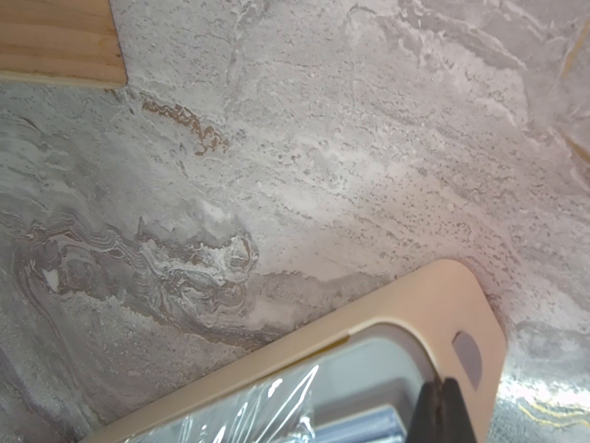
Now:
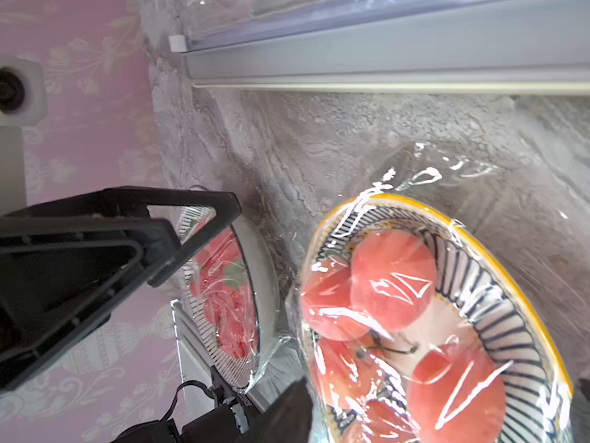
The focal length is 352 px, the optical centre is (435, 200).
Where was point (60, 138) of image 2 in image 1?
out of view
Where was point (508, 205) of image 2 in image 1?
out of view
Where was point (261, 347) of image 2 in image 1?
out of view
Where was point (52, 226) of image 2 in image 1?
moved
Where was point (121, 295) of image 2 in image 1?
moved
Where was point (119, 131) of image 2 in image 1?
out of view
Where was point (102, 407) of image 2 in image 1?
out of view
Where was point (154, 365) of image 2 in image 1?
out of view
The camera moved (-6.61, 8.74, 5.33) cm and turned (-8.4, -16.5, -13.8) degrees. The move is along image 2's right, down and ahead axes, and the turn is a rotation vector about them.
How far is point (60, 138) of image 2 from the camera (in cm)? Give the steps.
In image 1: out of view, so can't triangulate
Estimated depth ≈ 52.5 cm
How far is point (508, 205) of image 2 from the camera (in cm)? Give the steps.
In image 1: out of view, so can't triangulate
Estimated depth ≈ 17.8 cm
